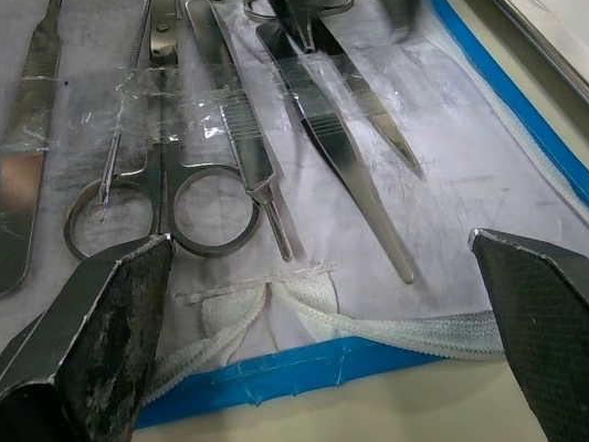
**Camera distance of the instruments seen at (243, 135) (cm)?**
about 12.3 centimetres

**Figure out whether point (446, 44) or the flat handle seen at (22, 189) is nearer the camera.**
the flat handle seen at (22, 189)

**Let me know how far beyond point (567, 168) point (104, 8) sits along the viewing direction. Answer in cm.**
about 4.4 centimetres

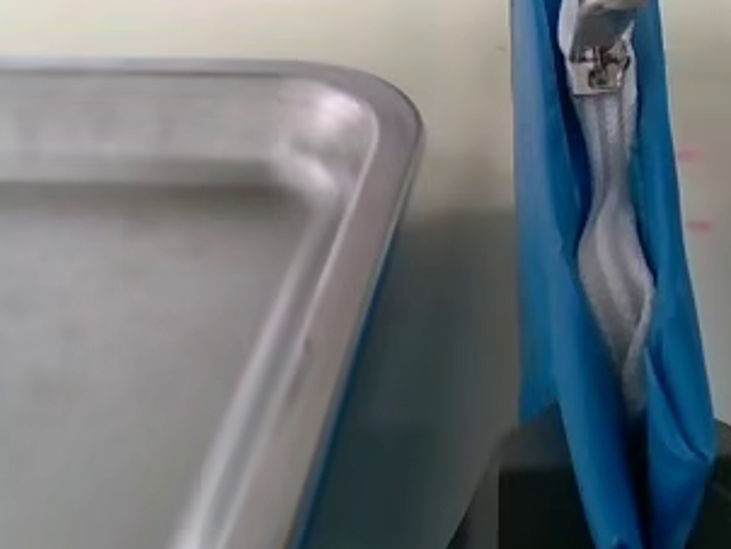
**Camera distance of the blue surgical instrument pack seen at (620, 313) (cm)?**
about 8.1 centimetres

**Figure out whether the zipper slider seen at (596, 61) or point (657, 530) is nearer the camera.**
point (657, 530)

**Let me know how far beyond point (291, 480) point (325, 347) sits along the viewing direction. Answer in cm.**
about 2.4 centimetres

